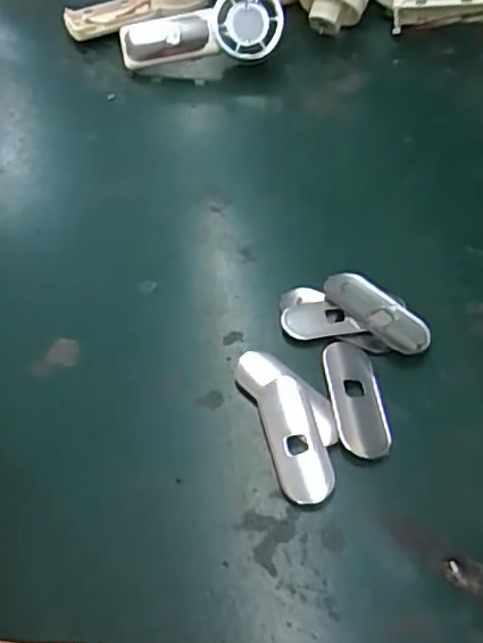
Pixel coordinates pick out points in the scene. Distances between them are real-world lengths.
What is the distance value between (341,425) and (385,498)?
3.0 cm

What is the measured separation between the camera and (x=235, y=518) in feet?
0.75

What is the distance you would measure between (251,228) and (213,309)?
5.3cm

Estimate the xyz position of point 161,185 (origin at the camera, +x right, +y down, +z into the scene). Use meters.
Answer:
(-0.040, -0.068, 0.337)

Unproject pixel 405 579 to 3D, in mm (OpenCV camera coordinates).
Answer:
(53, 84, 214)

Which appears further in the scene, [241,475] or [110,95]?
[110,95]

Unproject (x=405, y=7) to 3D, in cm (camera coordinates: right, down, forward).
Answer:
(9.8, -18.8, 40.8)

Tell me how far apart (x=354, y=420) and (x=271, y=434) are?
0.102ft

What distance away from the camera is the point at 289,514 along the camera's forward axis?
0.23 metres

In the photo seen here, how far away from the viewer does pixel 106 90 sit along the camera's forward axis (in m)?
0.40

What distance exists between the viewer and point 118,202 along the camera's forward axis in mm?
331

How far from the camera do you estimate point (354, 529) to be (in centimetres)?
22.5

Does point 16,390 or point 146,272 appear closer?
point 16,390

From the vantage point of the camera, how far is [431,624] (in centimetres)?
20.4

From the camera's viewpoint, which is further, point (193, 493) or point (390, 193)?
point (390, 193)

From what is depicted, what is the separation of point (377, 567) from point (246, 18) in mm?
311

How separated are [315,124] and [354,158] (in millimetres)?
39

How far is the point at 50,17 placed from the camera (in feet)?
1.44

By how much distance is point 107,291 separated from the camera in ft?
0.98

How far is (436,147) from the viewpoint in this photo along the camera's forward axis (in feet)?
1.16

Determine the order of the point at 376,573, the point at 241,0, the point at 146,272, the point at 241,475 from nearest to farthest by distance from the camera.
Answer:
1. the point at 376,573
2. the point at 241,475
3. the point at 146,272
4. the point at 241,0

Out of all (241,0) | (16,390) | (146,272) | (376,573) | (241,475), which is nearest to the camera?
(376,573)

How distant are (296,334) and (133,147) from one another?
6.04 inches
